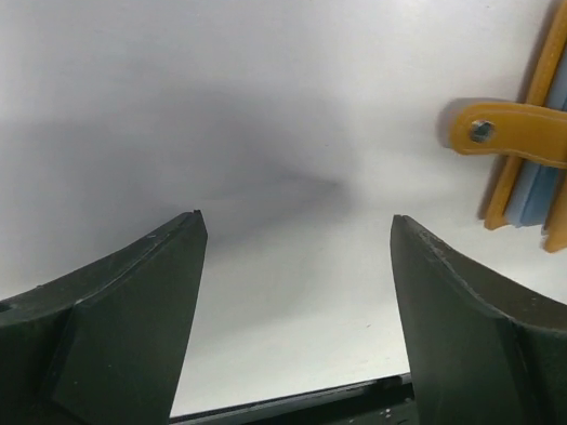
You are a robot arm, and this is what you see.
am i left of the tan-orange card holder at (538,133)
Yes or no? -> Yes.
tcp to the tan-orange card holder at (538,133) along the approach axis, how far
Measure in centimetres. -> Approximately 4.5 cm.
